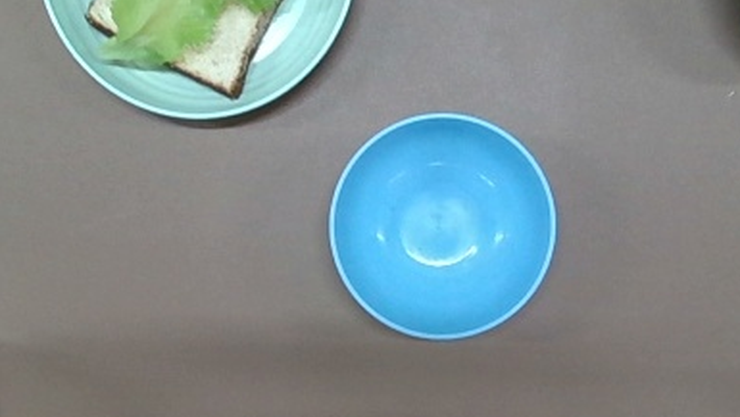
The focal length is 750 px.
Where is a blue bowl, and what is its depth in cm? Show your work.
Location: (443, 227)
Opposite edges: (329, 226), (558, 226)
Apparent span = 558 − 329 = 229 px
Real span ≈ 13.8 cm
Distance = focal length × real span / apparent span = 750 × 13.8 / 229 = 45.2 cm
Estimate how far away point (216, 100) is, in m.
0.483
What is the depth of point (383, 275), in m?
0.483
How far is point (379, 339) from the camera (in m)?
0.512
